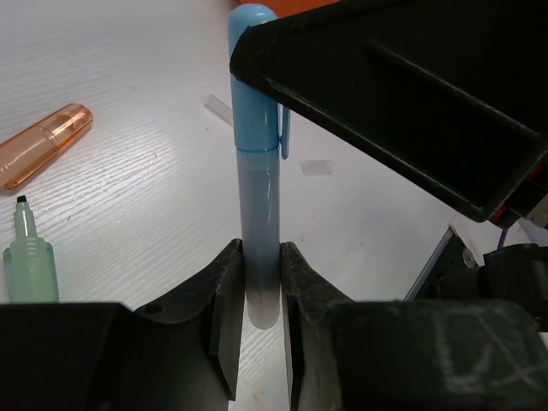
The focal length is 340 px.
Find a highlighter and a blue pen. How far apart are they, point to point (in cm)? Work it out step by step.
Highlighter: at (31, 149), depth ≈ 23.1 cm
Blue pen: at (258, 137), depth ≈ 10.4 cm
Gap across the image ≈ 16.6 cm
Depth gap = 23.1 − 10.4 = 12.7 cm
Straight-line distance = √(gap across the image² + depth gap²) = √(16.6² + 12.7²) = 20.9 cm
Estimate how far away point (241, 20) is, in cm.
9.0
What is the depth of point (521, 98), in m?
0.081
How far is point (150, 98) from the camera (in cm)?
30.4
